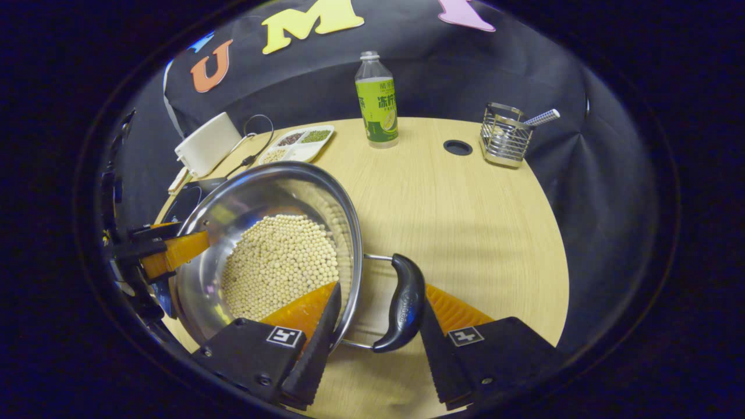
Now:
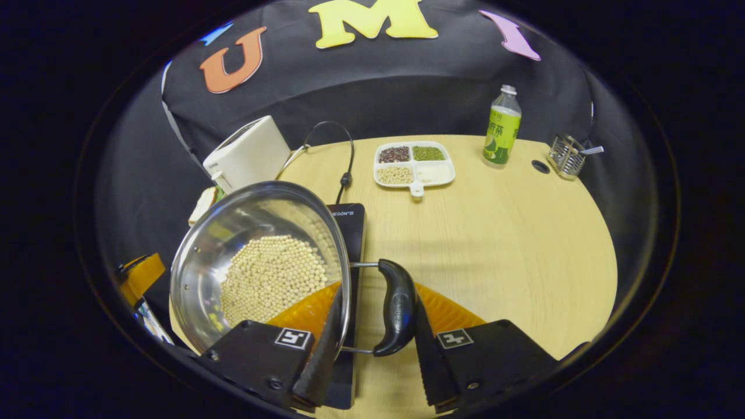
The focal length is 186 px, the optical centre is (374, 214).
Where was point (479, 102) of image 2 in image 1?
[411, 83]
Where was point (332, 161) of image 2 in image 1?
[255, 147]
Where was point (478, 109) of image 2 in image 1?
[410, 90]
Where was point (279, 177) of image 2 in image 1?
[223, 161]
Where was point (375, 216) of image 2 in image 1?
hidden
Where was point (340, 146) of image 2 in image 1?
[268, 134]
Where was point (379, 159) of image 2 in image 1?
[277, 144]
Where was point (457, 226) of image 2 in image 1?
hidden
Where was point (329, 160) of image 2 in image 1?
[255, 146]
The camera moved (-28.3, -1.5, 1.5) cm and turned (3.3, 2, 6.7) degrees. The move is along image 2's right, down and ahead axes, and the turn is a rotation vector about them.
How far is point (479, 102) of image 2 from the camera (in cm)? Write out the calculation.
In image 1: (411, 83)
Lens distortion: too large to triangulate
Estimated depth ≈ 40.7 cm
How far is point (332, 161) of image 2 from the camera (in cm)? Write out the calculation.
In image 1: (255, 147)
Lens distortion: too large to triangulate
Estimated depth ≈ 41.0 cm
